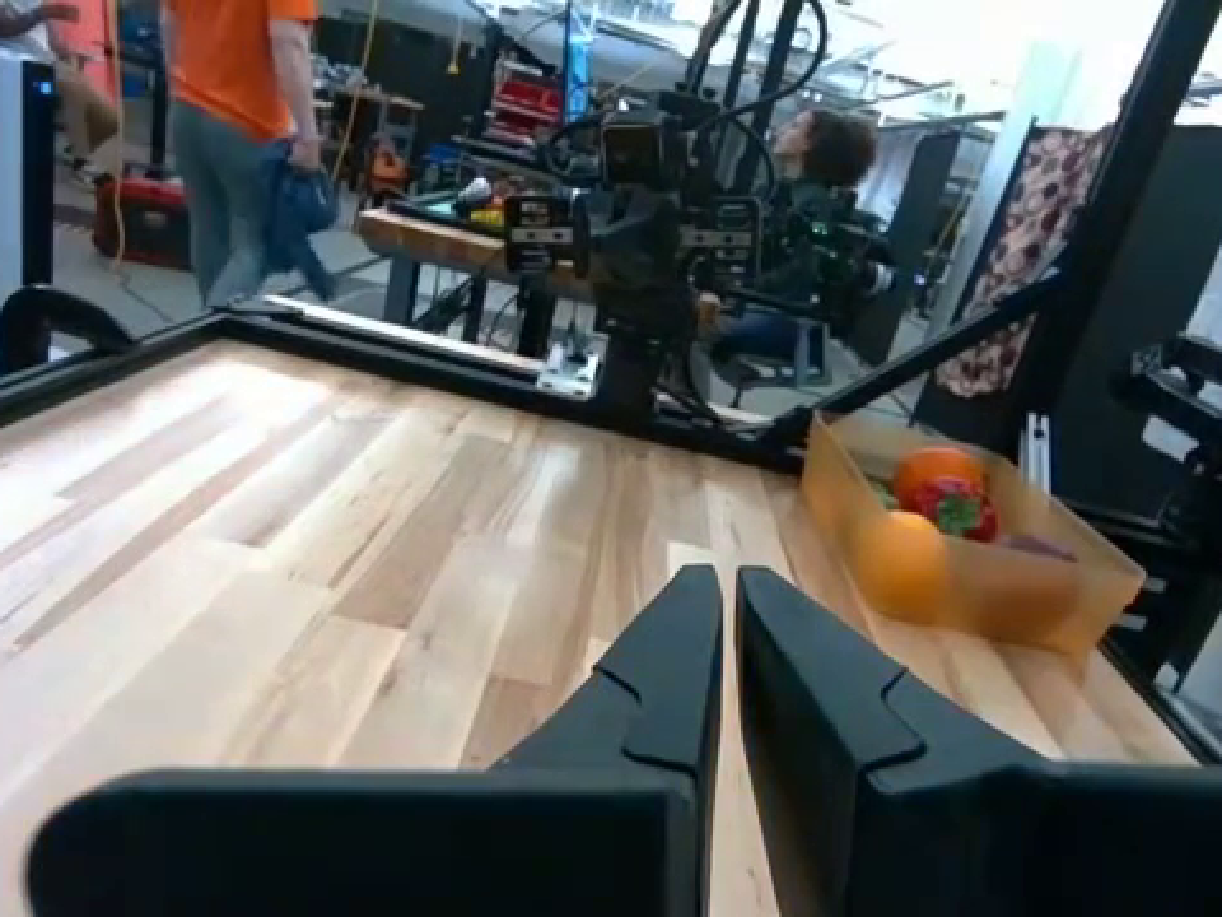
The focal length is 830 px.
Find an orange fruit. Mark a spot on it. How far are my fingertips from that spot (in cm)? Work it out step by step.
Where the fingertips would meet: at (735, 610), depth ≈ 11.0 cm
Orange fruit: at (899, 548), depth ≈ 54.9 cm
Ahead = object depth - fingertip depth = 54.9 - 11.0 = 43.9 cm
Right of the fingertips ≈ 15.0 cm
Down from the fingertips ≈ 3.6 cm
Distance = √(ahead² + right² + down²) = √(43.9² + 15.0² + 3.6²) = 46.5 cm
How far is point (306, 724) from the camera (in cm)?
33.1
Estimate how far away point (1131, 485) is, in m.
2.397
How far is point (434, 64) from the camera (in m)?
4.320
